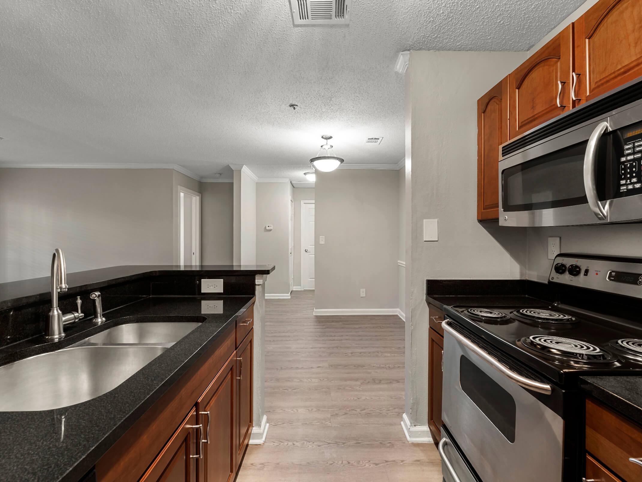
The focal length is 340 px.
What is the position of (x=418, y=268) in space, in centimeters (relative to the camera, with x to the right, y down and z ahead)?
(60, 17, 210)

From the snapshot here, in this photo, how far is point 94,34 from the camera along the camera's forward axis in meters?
2.05

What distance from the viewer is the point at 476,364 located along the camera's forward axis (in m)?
1.35

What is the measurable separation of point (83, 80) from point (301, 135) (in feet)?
6.86

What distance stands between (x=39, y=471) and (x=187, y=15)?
2.07 metres

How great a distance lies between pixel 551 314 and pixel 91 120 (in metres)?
4.26

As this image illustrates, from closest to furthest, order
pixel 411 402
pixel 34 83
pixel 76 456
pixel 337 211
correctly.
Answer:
pixel 76 456 → pixel 411 402 → pixel 34 83 → pixel 337 211

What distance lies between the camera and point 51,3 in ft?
5.88

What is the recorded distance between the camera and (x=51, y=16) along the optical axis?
6.23 ft

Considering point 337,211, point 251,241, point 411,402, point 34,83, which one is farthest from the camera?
point 251,241

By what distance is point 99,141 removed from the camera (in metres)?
4.33

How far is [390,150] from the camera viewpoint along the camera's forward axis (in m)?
4.59

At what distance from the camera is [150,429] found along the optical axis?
82 centimetres

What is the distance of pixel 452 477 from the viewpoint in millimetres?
1537

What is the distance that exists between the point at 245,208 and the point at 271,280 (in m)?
1.76

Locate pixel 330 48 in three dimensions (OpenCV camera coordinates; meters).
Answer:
(0.07, -1.21, 2.16)

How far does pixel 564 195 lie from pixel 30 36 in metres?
3.00

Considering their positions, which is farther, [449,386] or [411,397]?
[411,397]

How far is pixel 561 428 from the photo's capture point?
91 centimetres

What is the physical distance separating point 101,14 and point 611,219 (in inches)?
101

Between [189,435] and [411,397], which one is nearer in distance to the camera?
[189,435]

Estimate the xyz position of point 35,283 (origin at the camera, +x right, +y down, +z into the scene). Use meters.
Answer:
(-1.33, 0.20, 1.62)
